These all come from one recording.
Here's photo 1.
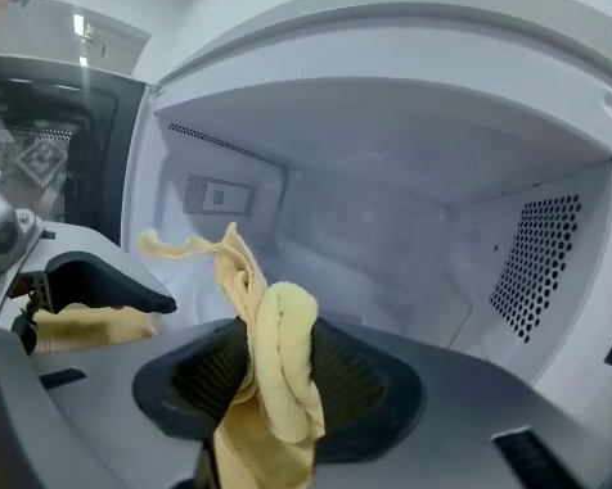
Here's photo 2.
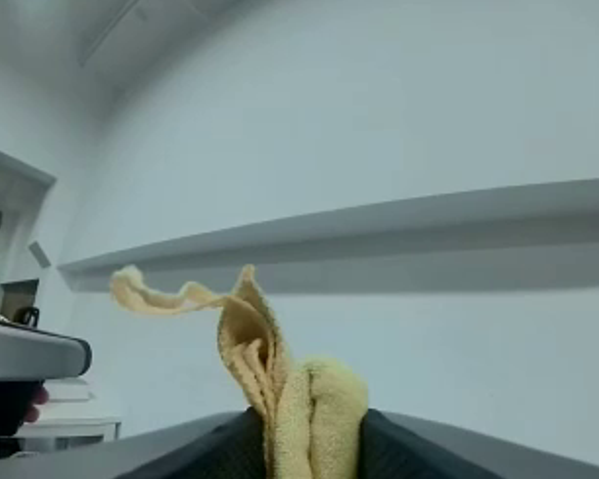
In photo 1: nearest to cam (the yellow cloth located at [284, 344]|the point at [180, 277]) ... the yellow cloth located at [284, 344]
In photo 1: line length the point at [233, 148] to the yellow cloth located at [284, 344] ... 23.5 cm
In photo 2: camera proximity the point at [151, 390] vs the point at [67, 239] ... the point at [151, 390]
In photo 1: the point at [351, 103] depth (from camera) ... 6.8 cm
